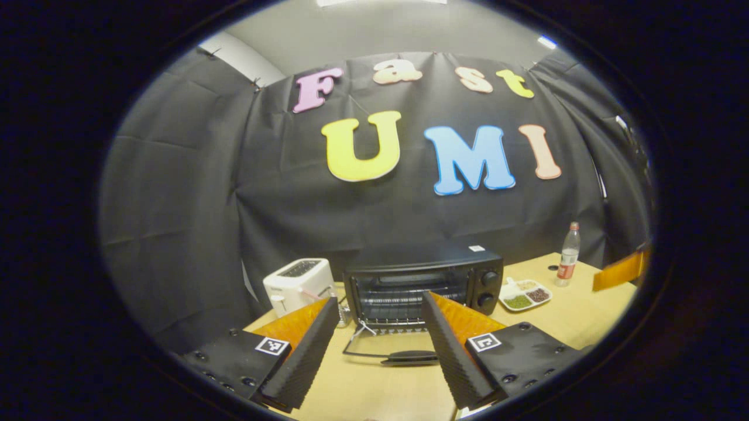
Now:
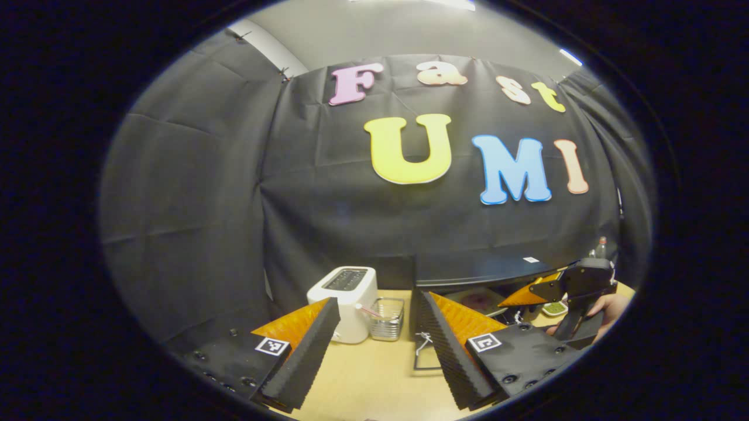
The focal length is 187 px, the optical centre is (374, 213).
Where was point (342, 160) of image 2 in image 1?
[303, 163]
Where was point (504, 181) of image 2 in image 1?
[459, 171]
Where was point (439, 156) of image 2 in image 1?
[388, 152]
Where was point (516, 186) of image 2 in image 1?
[474, 175]
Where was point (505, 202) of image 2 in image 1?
[461, 191]
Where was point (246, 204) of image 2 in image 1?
[224, 209]
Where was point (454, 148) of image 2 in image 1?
[406, 143]
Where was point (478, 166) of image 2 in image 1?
[431, 158]
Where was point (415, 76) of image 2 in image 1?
[372, 76]
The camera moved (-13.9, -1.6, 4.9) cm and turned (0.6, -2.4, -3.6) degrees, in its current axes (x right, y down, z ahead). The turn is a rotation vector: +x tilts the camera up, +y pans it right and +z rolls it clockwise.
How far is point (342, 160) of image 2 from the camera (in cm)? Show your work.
Same point in image 1: (303, 163)
Lens distortion: too large to triangulate
Depth by eye ≈ 72.2 cm
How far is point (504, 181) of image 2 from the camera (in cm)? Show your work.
Same point in image 1: (459, 171)
Lens distortion: too large to triangulate
Depth by eye ≈ 58.6 cm
